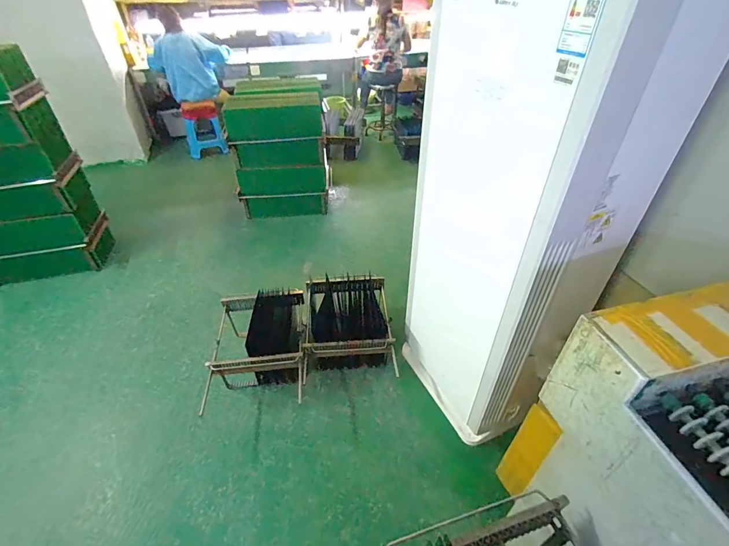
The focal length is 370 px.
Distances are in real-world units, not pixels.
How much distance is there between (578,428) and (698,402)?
19.8cm

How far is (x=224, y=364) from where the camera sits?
1.754 metres

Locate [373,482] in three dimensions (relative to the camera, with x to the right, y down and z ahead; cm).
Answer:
(3.8, 87.6, 155.5)

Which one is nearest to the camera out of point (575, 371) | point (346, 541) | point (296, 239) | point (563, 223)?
point (575, 371)

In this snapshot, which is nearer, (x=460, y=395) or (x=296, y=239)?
(x=460, y=395)

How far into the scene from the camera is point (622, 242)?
42.24 inches

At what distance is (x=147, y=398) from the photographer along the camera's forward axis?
1.863 meters

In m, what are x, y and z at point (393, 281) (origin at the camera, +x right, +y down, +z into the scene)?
(0.187, 0.057, 2.378)

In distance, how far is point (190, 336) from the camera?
6.833 ft

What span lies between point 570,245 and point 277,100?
2357mm

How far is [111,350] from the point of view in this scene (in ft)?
6.819

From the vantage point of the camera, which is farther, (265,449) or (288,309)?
(288,309)

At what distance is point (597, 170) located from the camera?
2.754 ft

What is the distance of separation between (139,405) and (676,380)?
6.882 ft

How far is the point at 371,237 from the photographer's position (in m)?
2.861

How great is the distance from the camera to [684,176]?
41.19 inches

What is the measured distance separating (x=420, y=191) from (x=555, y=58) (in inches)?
25.72

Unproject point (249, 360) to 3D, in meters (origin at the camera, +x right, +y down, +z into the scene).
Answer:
(-0.563, 0.424, 1.809)

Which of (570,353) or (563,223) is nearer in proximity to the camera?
(570,353)

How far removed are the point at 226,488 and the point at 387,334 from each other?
939mm

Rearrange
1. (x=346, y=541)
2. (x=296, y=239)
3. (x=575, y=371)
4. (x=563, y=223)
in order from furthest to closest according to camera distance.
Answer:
(x=296, y=239) > (x=346, y=541) > (x=563, y=223) > (x=575, y=371)

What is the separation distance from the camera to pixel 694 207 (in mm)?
1035

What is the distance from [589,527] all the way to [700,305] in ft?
1.627
